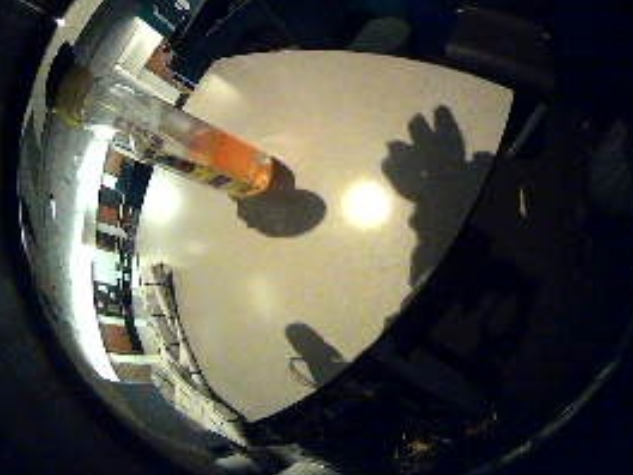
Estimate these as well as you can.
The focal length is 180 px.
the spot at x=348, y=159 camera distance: 12.0 centimetres.
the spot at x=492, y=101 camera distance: 6.1 centimetres.
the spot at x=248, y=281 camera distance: 17.1 centimetres.
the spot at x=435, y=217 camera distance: 9.1 centimetres.
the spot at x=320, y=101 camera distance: 13.7 centimetres.
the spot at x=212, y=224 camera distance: 21.4 centimetres.
